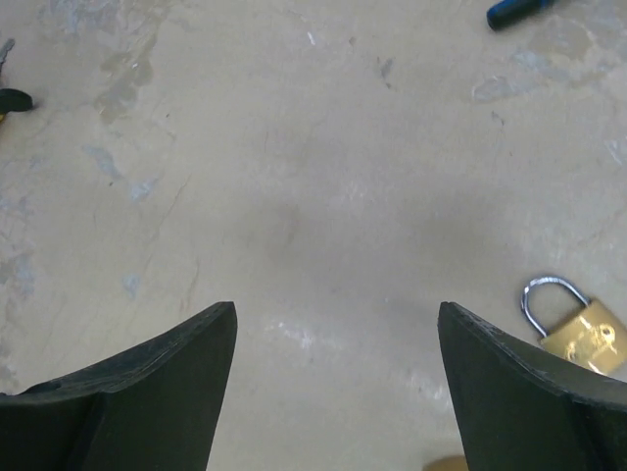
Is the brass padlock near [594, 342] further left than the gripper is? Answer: no
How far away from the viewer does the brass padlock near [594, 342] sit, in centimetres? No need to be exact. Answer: 21
